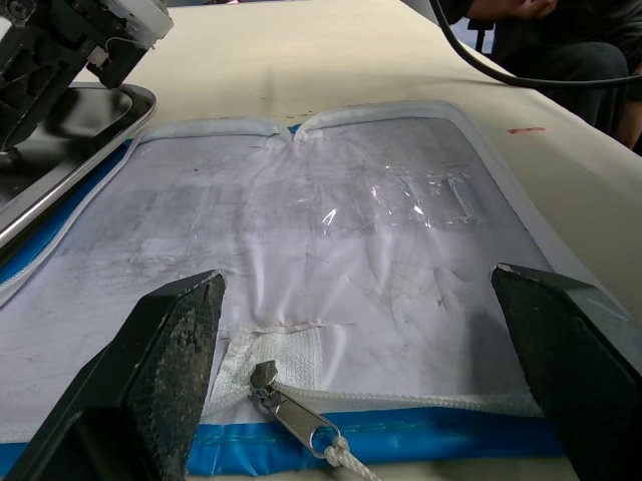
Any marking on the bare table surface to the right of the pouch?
Yes, there's a short red mark on it.

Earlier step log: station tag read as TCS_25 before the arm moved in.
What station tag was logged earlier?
TCS_25

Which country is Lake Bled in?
Lake Bled is in Slovenia.

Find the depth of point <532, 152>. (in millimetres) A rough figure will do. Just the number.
187

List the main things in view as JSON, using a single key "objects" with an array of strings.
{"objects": ["zippered pouch", "zipper pull with cord", "metal tray", "gripper fingers", "black robotic mechanism", "black cable", "table", "person"]}

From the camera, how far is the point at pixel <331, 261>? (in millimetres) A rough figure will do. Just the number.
122

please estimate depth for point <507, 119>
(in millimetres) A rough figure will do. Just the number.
218

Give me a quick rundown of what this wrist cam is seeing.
A zippered pouch with a clear plastic top and blue edges lies on a pale table, between two dark gripper fingers. A metal tray and part of another black robotic mechanism are at the upper left. Someone in dark clothes is partly visible at the upper right, near a black cable.

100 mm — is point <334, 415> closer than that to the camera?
Yes.

